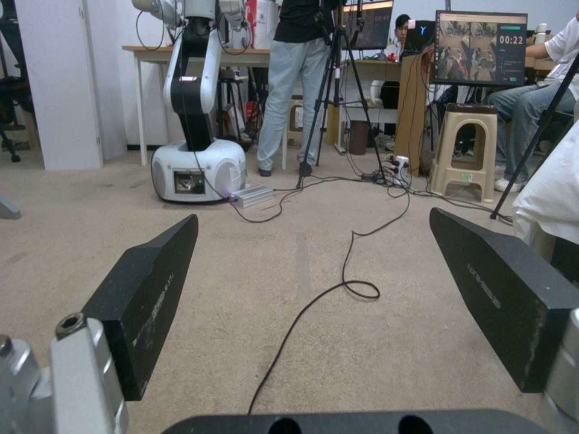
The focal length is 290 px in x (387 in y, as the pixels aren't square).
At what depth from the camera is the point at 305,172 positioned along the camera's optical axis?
6.824 feet

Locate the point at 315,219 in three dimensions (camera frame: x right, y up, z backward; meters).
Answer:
(0.124, 0.007, -1.458)

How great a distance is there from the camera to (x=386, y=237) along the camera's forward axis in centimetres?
129.6

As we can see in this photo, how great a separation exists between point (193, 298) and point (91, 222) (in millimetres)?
815

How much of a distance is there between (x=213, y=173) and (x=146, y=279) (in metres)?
1.532

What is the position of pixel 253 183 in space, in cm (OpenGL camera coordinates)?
(-24.8, 18.7, -192.8)

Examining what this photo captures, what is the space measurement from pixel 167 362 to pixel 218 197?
95.7cm

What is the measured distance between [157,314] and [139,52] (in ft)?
8.570

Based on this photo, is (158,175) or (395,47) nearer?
(158,175)

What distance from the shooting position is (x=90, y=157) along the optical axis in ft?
7.173

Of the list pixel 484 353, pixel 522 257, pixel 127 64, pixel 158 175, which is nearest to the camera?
pixel 522 257

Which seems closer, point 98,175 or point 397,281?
point 397,281

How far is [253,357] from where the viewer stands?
731 millimetres

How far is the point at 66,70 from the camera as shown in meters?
2.030

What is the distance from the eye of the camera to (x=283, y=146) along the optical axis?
2.249m

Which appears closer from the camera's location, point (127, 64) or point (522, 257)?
point (522, 257)

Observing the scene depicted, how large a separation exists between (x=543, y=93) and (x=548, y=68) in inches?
23.00

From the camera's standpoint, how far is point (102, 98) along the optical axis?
233.3cm

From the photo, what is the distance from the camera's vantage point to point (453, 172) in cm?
177.4

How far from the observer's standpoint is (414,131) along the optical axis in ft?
6.925

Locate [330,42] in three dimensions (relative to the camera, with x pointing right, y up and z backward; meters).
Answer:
(0.276, 0.929, -2.011)

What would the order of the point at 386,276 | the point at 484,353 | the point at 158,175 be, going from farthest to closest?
the point at 158,175, the point at 386,276, the point at 484,353

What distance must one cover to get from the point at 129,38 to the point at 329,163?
192.2 cm
